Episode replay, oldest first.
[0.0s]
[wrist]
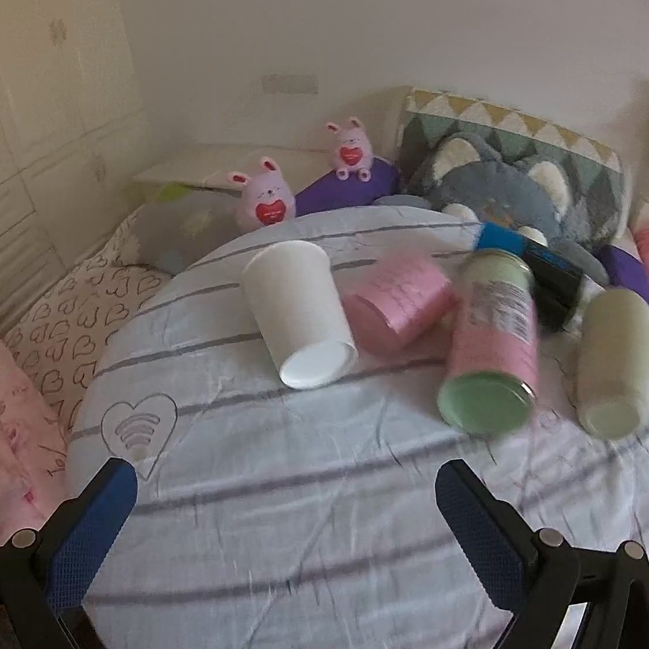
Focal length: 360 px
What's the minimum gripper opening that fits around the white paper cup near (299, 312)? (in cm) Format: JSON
{"answer_cm": 5.8}
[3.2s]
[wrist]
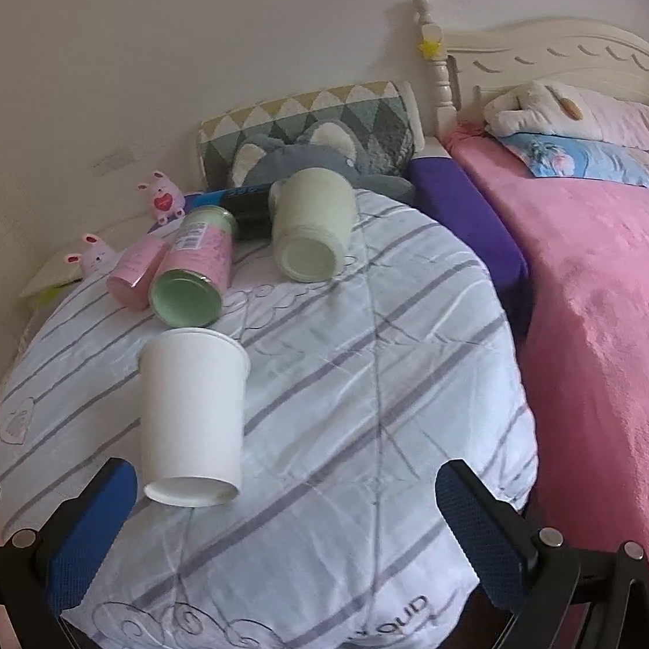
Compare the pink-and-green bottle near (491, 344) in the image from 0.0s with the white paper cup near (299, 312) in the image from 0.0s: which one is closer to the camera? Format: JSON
{"answer": "pink-and-green bottle"}
